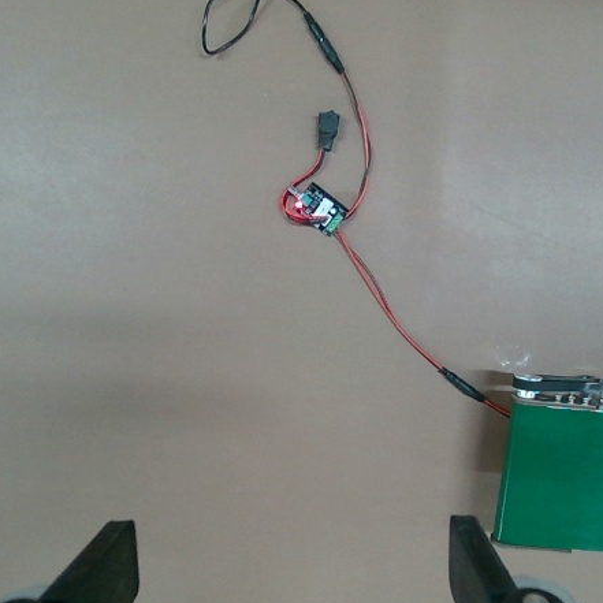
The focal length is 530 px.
distance from fingertips to the small circuit board near (x=317, y=204): 430 mm
